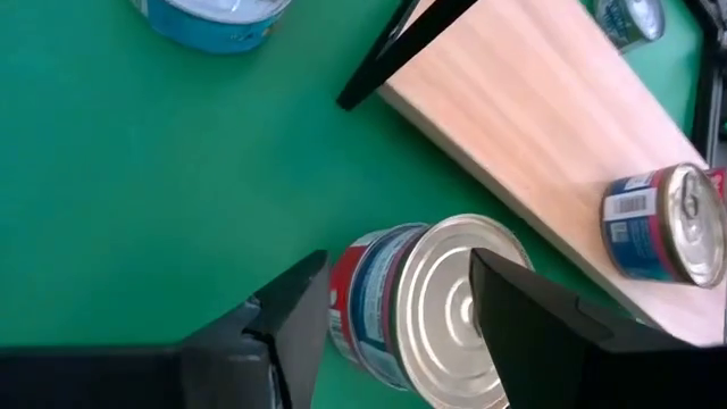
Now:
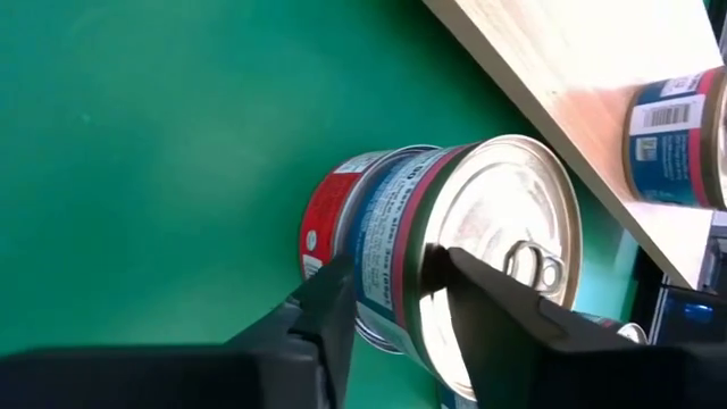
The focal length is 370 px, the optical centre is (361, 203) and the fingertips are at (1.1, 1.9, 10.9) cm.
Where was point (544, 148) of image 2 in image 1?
[495, 224]
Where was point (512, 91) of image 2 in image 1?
[490, 185]
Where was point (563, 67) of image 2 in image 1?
[534, 169]
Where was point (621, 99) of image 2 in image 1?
[594, 192]
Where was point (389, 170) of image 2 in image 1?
[384, 243]
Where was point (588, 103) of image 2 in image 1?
[562, 195]
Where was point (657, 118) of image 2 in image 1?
[623, 207]
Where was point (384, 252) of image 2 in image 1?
[377, 299]
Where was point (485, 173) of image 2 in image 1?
[448, 241]
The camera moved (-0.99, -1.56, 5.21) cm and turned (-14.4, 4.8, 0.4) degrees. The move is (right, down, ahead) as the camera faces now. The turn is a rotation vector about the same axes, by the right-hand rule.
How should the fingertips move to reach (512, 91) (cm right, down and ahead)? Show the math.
Match in image 1: (490, 185)
Lens distortion: small
Corrected for the turn = (490, 185) rotated by (14.4, -4.8, -0.4) degrees = (460, 89)
Shift in x = 460 - 512 = -52 px
Pixels from centre = 460 - 361 = 99 px
Depth = (focal length * move right - pixels from centre * move ahead) / shift = (370 * (-0.99) - 99 * 5.21) / (-52) = (-366.3 - 515.79) / (-52) = -882.09 / (-52) = 17.0 cm
Right of the camera = (x - centre x) * depth / focal length = (512 - 361) * 17.0 / 370 = 6.9 cm
Down from the camera = (y - centre y) * depth / focal length = (91 - 203) * 17.0 / 370 = -5.1 cm
From the fingertips = (right, down, depth) - fingertips = (6.9, -5.1, 17.0) - (1.1, 1.9, 10.9) = (5.8, -7.0, 6.1) cm
Between the fingers? no
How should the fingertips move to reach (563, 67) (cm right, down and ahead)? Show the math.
Match in image 1: (534, 169)
Lens distortion: small
Corrected for the turn = (534, 169) rotated by (14.4, -4.8, -0.4) degrees = (505, 73)
Shift in x = 505 - 563 = -58 px
Pixels from centre = 505 - 361 = 144 px
Depth = (focal length * move right - pixels from centre * move ahead) / shift = (370 * (-0.99) - 144 * 5.21) / (-58) = (-366.3 - 750.24) / (-58) = -1116.54 / (-58) = 19.3 cm
Right of the camera ~ 10.7 cm
Down from the camera ~ -7.2 cm
From the fingertips = (right, down, depth) - fingertips = (10.7, -7.2, 19.3) - (1.1, 1.9, 10.9) = (9.6, -9.1, 8.4) cm
Between the fingers? no
